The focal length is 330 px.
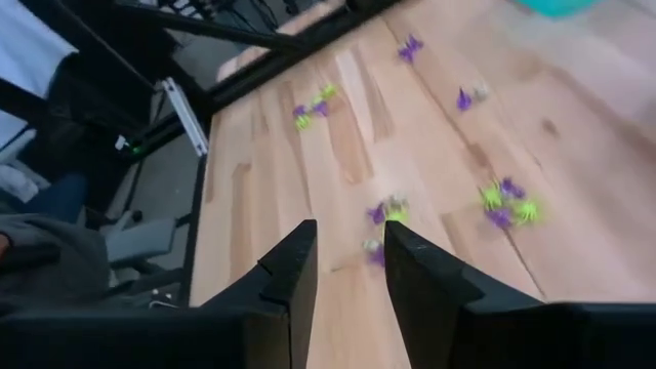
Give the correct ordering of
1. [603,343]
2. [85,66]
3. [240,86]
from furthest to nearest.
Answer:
[85,66] → [240,86] → [603,343]

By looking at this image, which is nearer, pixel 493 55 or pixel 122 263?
pixel 493 55

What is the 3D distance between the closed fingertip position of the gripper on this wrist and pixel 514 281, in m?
0.207

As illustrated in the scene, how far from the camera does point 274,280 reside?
0.066 meters

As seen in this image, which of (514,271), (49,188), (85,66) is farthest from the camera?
(85,66)

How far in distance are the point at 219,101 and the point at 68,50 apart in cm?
266.9

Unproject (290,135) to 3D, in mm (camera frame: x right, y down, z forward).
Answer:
(-55, -71, 505)

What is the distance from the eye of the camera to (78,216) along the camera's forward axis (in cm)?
170.3

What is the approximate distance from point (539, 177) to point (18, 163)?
249.6cm

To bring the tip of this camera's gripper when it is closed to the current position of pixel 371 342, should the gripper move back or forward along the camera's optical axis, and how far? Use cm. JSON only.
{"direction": "forward", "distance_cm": 17.2}

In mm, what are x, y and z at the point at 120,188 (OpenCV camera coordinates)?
(-1673, 46, 2675)

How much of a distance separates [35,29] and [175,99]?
2630mm

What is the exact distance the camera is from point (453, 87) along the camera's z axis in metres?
0.397

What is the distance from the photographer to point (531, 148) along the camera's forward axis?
0.308 meters

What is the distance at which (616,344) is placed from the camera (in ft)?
0.116

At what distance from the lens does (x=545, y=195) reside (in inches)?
10.98

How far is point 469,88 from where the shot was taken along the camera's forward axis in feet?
1.257

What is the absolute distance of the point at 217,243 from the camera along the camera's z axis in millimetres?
449

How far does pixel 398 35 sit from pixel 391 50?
35 millimetres

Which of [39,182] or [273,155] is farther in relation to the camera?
[39,182]

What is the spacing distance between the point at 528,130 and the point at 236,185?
1.255ft

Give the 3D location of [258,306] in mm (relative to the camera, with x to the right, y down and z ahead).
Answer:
(-12, 21, 57)

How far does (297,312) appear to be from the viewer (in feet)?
0.209

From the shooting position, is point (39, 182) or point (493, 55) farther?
point (39, 182)

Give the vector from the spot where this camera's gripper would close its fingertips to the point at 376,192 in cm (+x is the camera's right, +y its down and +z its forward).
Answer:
(4.4, -0.8, 25.7)

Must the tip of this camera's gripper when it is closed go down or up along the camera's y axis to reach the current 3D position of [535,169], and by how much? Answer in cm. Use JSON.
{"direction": "up", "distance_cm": 3.0}

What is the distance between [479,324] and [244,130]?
1.845ft
